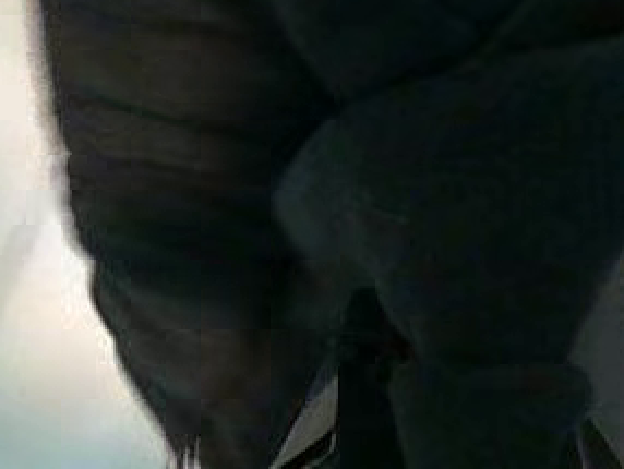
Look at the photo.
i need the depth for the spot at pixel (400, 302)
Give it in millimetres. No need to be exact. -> 77
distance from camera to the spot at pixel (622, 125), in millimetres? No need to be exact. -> 70
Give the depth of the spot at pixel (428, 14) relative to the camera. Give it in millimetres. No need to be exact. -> 83
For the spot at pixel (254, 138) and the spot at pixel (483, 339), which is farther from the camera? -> spot at pixel (254, 138)
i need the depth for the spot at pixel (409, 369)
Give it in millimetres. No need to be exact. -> 74
